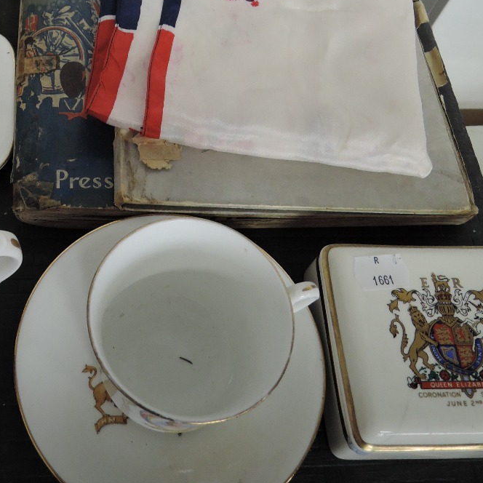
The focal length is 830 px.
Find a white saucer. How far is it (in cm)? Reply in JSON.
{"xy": [137, 452], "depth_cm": 35.4}
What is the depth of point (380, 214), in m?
0.412
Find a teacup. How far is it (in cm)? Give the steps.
Pixel: (192, 324)
Edges: (107, 376), (279, 268)
Size in pixels = √((279 - 107)² + (376 - 268)²) = 203 px
Physical size ≈ 9.2 cm
Distance from the camera = focal length × physical size / size in pixels = 830 × 9.2 / 203 = 37.6 cm
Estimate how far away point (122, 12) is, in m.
0.441
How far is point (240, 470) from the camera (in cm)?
35.0
